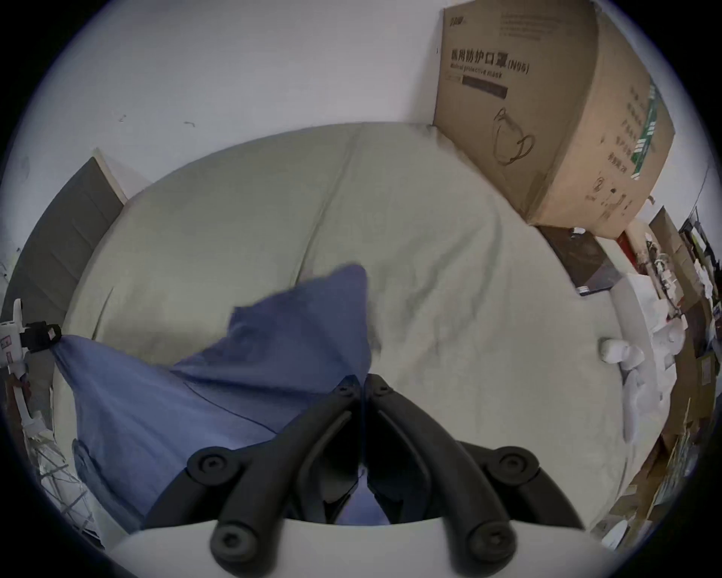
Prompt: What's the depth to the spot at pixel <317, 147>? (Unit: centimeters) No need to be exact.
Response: It's about 47 cm away.

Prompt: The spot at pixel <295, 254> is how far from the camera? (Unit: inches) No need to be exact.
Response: That's 11 in.

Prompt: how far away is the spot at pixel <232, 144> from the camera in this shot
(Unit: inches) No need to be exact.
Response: Maybe 24 in.

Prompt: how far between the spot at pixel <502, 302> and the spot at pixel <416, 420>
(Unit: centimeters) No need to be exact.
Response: About 23 cm.

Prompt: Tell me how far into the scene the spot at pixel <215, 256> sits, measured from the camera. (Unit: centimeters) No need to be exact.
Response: I'd estimate 28 cm.

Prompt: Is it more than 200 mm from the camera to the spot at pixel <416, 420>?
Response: No.

